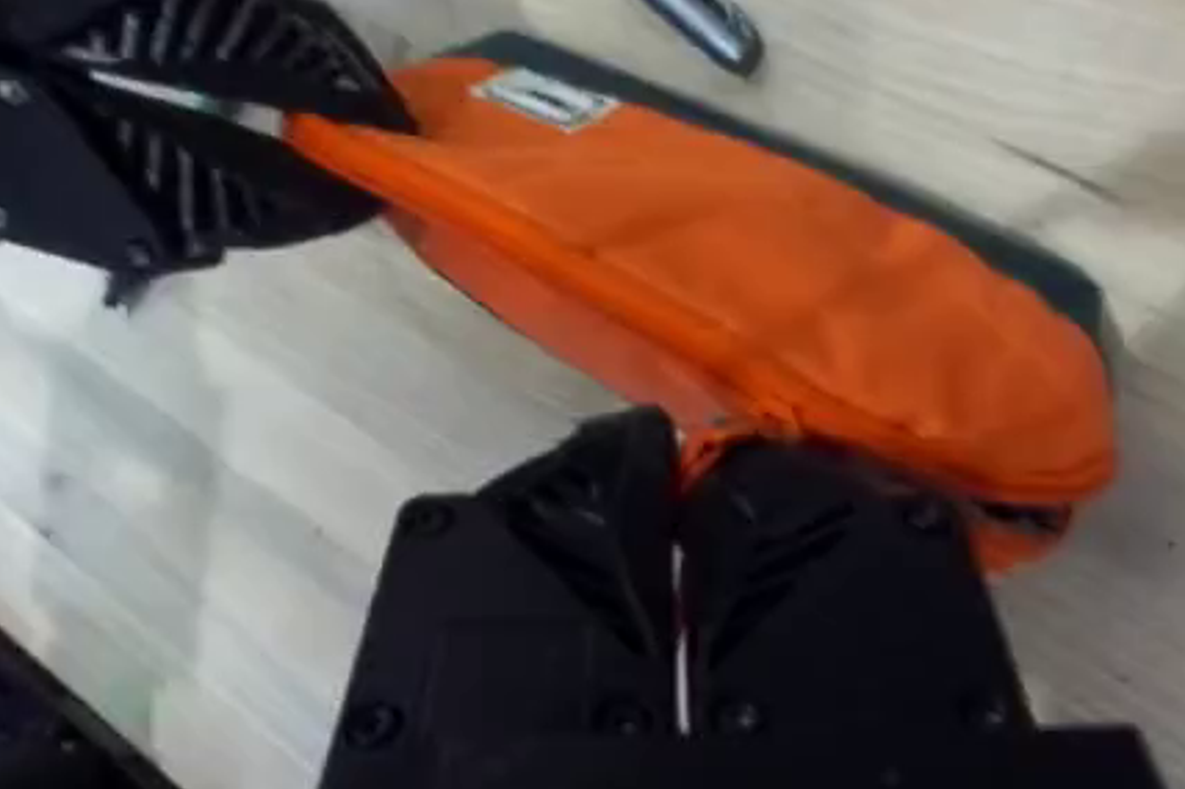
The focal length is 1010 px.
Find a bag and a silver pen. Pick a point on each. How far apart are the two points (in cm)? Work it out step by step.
Bag: at (784, 300), depth ≈ 22.0 cm
Silver pen: at (699, 9), depth ≈ 29.5 cm
Gap across the image ≈ 9.1 cm
Depth gap = 29.5 − 22.0 = 7.5 cm
Distance = √(gap across the image² + depth gap²) = √(9.1² + 7.5²) = 11.8 cm
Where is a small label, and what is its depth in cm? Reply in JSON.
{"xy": [552, 101], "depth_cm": 27.7}
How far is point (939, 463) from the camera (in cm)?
21.0
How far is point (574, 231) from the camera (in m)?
0.224
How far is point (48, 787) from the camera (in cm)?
42.6
